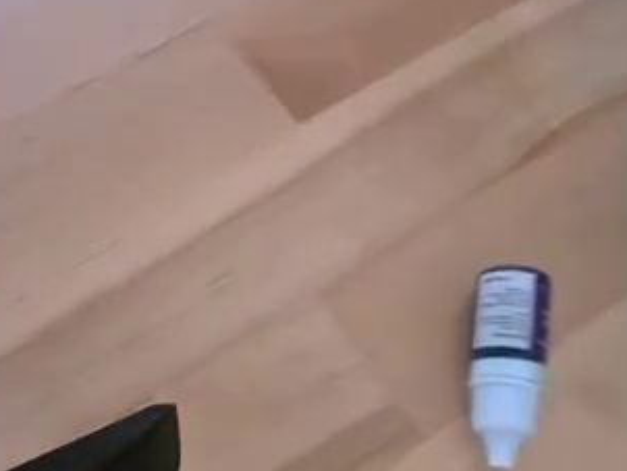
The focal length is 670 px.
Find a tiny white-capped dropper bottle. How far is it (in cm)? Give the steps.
Location: (511, 326)
Opposite edges: (500, 468), (516, 265)
Apparent size = √((516 - 500)² + (468 - 265)²) = 204 px
Physical size ≈ 4.7 cm
Depth = focal length · physical size / apparent size = 670 · 4.7 / 204 = 15.4 cm
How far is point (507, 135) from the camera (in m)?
0.188
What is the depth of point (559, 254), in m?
0.177
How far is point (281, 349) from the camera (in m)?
0.165
